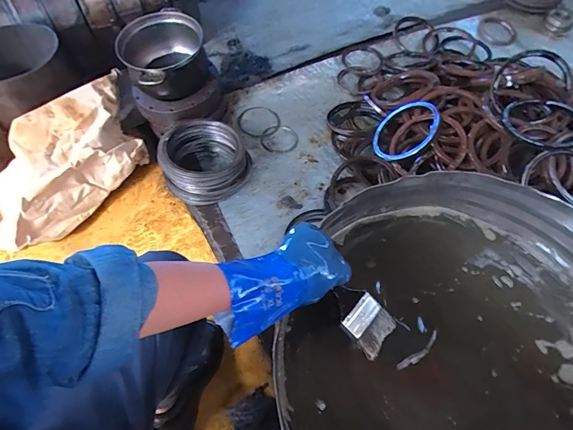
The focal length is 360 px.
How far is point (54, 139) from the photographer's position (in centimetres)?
106.2

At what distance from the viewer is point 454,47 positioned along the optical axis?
1.475m

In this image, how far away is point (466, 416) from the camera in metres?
0.535

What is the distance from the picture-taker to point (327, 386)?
1.837 feet

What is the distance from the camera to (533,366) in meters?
0.572

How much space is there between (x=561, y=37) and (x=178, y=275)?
2018 mm

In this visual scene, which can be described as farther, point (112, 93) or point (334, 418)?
point (112, 93)

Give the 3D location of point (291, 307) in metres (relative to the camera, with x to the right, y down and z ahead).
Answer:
(0.007, 0.117, 0.458)

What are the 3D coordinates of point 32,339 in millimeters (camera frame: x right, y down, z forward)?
(-162, 79, 230)

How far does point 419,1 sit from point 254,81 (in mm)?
1051

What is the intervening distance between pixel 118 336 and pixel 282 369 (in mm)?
341

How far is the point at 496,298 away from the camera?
0.631 meters

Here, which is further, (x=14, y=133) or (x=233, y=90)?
(x=233, y=90)

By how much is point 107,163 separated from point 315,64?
2.806ft

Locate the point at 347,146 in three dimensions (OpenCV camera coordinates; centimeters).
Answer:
(19.6, -22.2, 115.9)

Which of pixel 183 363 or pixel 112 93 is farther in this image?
pixel 112 93

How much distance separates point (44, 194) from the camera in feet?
3.145

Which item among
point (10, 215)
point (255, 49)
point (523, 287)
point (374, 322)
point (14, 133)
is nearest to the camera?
point (374, 322)

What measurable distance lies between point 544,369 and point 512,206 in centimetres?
27.4

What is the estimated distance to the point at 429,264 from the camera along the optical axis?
2.170ft

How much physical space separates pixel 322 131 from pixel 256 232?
1.516 ft

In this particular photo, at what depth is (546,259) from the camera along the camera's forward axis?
2.219 ft

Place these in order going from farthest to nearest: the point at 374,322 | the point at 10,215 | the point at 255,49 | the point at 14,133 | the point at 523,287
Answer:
the point at 255,49 → the point at 10,215 → the point at 14,133 → the point at 523,287 → the point at 374,322
